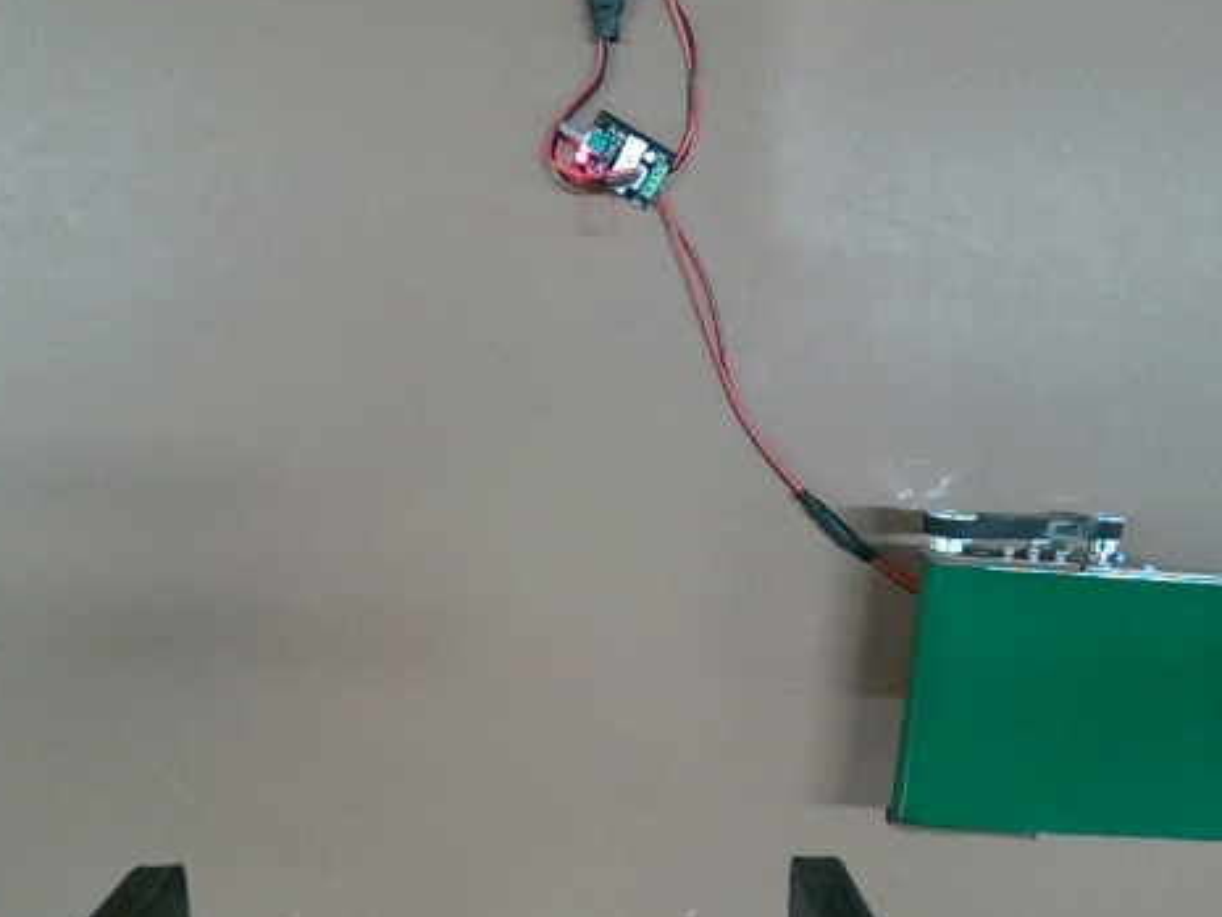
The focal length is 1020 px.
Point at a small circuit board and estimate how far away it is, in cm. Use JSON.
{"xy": [613, 148], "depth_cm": 56.0}
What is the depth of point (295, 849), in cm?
63.9
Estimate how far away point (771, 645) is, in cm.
61.8
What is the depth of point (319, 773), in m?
0.630
